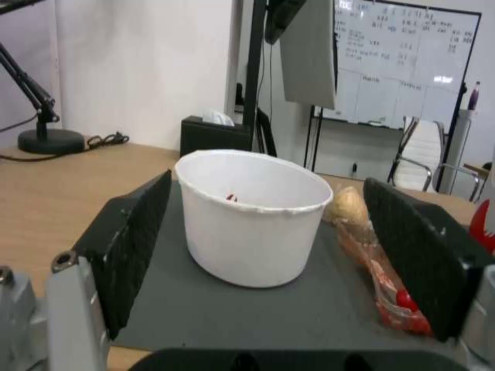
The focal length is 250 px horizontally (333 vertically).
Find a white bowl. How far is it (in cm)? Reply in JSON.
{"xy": [253, 241], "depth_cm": 28.8}
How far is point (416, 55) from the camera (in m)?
2.78
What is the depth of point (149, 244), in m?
0.10
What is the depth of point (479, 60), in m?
2.82
